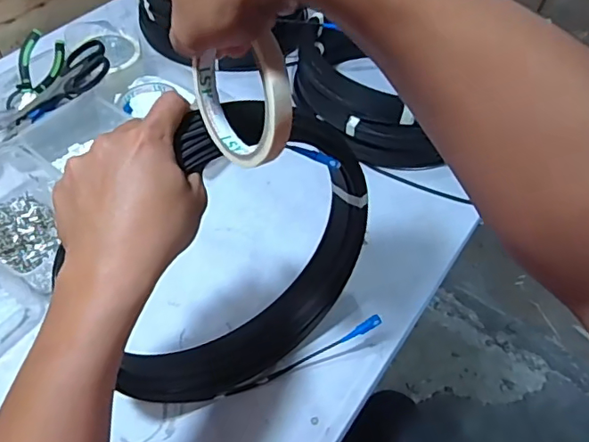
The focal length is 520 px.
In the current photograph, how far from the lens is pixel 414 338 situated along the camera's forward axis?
131.6 centimetres

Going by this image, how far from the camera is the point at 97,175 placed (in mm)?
315

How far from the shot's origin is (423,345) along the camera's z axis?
51.61 inches

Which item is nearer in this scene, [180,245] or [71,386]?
[71,386]

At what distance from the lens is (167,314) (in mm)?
565

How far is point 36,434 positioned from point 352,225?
0.328 metres

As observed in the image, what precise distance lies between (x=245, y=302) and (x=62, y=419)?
0.324 m

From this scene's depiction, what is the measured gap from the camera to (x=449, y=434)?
121.9 centimetres

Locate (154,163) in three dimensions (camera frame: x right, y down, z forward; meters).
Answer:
(-0.086, -0.035, 0.316)

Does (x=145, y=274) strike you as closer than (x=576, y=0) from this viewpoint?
Yes

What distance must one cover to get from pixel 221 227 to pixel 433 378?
0.840 meters

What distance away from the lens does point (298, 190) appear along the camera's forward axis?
2.226ft

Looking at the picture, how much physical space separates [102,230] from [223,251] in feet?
1.092

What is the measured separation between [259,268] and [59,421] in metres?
0.358

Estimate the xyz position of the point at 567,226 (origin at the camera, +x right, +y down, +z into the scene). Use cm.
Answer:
(12.0, 0.3, 23.8)

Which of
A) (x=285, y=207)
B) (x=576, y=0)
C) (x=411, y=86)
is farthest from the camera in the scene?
(x=576, y=0)

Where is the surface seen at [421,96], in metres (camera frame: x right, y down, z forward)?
(0.059, -0.058, 0.248)

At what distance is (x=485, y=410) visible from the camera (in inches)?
49.04

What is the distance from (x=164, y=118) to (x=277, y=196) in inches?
13.75

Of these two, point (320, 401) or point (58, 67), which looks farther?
point (58, 67)

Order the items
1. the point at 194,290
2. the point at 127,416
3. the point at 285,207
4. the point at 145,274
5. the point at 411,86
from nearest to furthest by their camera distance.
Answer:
1. the point at 411,86
2. the point at 145,274
3. the point at 127,416
4. the point at 194,290
5. the point at 285,207

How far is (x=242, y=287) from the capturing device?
0.594m

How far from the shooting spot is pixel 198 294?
1.921 feet
